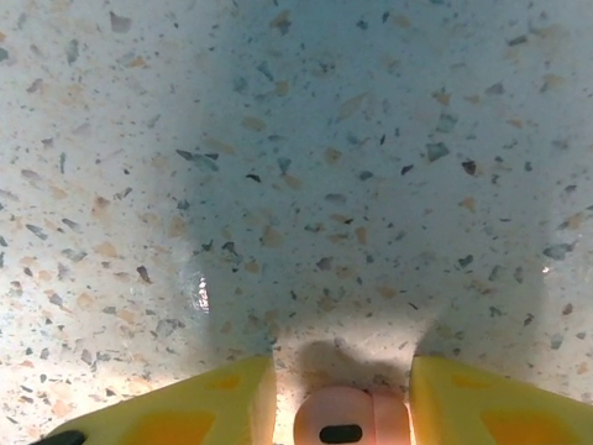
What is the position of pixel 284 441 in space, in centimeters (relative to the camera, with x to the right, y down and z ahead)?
(-0.2, 4.6, 10.5)

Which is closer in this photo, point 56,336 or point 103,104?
point 103,104

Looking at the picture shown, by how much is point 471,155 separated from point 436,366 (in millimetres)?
37

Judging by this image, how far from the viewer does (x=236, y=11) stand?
0.067 m

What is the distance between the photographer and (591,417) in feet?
0.209

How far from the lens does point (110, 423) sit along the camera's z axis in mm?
69

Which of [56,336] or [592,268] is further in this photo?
[56,336]

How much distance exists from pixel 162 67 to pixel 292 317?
0.048 m

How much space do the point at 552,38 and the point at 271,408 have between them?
76 mm

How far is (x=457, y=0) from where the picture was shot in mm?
61

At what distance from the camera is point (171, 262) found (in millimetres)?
88

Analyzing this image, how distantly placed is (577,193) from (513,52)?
0.024m

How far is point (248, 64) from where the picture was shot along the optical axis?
70 millimetres

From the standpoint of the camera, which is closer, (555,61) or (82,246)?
(555,61)

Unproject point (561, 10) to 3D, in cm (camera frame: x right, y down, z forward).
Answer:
(3.5, -2.8, 6.0)

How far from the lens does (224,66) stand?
0.232 feet

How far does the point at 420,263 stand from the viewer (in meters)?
0.080

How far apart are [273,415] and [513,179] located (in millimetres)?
60

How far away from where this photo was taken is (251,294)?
0.291 feet

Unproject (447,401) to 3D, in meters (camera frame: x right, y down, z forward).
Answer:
(0.022, 0.026, 0.071)

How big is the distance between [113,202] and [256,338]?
0.036 meters
